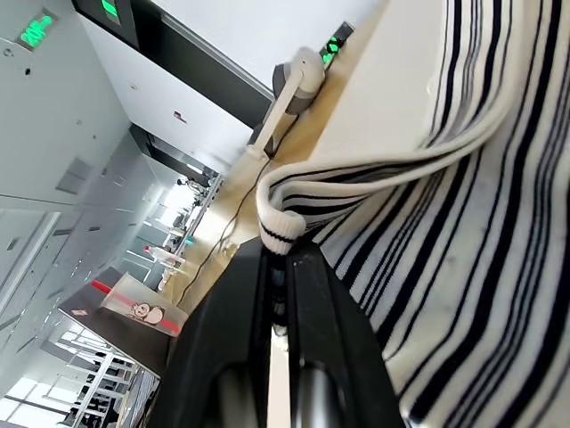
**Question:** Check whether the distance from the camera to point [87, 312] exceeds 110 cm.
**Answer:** no

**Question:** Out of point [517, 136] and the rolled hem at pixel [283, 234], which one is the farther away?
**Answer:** point [517, 136]

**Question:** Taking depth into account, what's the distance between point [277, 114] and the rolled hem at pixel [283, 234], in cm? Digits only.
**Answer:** 59.0

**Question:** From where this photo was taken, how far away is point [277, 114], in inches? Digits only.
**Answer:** 23.9

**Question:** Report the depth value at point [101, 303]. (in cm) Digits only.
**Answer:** 55.6

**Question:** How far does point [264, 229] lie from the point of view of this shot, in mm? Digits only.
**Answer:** 78

